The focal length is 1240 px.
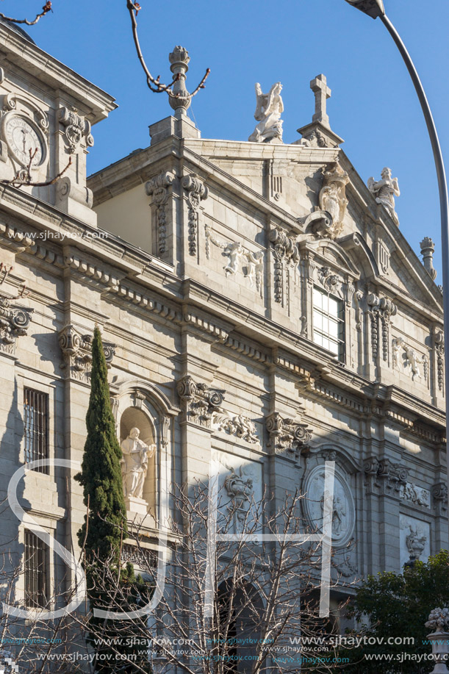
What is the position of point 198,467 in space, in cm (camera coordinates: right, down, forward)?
(-59, 298, 2827)

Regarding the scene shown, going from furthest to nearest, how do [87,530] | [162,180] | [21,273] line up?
[162,180]
[21,273]
[87,530]

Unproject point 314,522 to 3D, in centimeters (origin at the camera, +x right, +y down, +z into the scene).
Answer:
(232, 475, 3178)

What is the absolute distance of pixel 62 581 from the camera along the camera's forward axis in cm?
2394

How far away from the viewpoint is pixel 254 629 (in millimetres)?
21172

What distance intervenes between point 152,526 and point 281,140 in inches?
489

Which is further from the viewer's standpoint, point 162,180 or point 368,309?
point 368,309

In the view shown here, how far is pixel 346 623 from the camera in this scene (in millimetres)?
32906

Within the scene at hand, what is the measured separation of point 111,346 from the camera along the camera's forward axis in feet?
87.9

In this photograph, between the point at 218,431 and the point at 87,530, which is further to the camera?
the point at 218,431

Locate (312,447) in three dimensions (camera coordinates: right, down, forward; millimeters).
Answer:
(2325, 2906, 32656)

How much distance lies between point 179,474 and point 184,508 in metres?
4.70

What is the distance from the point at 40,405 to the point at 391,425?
45.8ft

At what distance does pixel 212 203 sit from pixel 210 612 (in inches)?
507

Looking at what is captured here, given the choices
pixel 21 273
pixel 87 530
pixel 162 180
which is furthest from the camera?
pixel 162 180

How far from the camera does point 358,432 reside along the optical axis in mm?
35125

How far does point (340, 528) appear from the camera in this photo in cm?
3344

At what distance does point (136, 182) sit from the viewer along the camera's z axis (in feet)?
101

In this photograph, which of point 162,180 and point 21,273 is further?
point 162,180

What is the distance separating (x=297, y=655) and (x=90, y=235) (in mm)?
10691

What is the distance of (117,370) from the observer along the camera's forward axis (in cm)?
2736

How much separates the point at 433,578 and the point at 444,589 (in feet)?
1.35

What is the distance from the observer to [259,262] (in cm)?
3231
